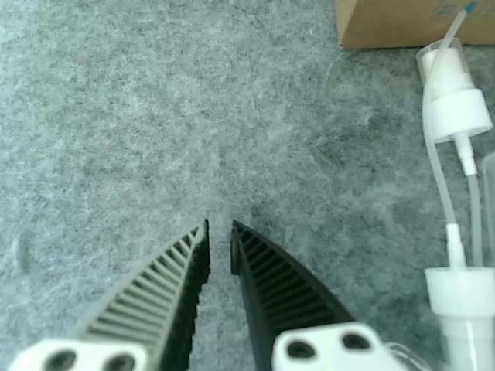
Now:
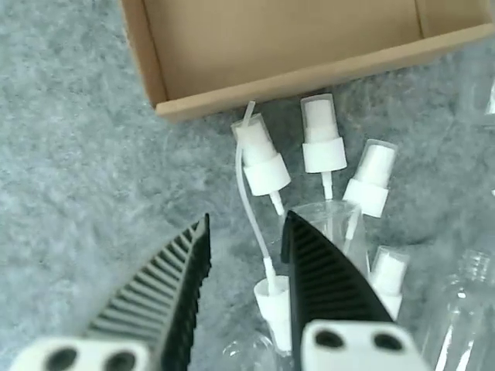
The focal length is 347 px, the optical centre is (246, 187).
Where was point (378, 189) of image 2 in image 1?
out of view
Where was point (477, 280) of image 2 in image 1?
out of view
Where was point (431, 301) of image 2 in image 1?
out of view
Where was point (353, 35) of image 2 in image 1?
out of view
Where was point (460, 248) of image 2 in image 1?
out of view
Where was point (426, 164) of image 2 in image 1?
out of view
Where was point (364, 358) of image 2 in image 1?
on the gripper
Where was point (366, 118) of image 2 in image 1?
out of view
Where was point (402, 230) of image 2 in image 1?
out of view
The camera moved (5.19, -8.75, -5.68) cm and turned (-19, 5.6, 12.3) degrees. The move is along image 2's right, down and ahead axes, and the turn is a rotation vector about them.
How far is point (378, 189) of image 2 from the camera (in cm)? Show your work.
Match in image 1: out of view, so can't triangulate
Depth by eye ≈ 18.7 cm
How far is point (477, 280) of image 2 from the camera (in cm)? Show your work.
Match in image 1: out of view, so can't triangulate
Depth by eye ≈ 21.0 cm
